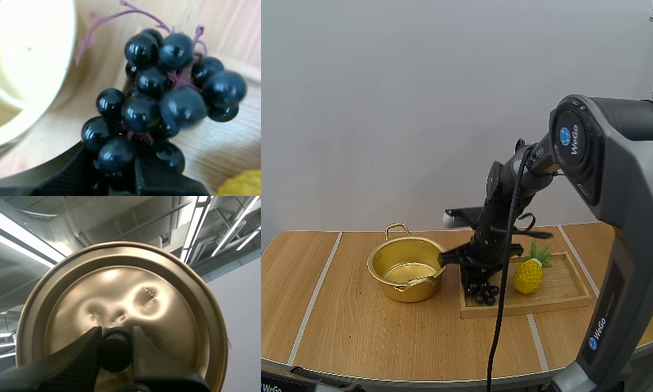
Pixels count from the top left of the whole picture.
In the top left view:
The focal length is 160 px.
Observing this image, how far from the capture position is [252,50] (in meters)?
0.13

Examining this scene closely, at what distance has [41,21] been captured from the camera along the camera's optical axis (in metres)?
0.16

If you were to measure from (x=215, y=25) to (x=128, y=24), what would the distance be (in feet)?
0.25

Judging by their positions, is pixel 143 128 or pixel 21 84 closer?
pixel 143 128

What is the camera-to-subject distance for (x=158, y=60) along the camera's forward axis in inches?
3.97

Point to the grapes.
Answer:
(163, 98)

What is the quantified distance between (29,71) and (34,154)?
0.09 metres

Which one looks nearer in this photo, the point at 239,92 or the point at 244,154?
the point at 239,92

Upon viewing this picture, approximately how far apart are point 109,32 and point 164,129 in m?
0.11

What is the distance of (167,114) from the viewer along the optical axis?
3.29 inches

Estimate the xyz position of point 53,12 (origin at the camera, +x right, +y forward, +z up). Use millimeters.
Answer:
(-77, 161, 86)

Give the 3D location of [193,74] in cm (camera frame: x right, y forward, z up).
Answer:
(3.9, 10.0, 1.5)

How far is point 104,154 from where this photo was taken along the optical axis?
8.5cm

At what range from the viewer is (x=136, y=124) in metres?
0.09

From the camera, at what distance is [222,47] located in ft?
0.45

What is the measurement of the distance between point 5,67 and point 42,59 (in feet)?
0.15

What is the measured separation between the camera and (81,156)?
9.1 centimetres

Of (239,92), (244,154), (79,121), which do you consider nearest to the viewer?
(239,92)
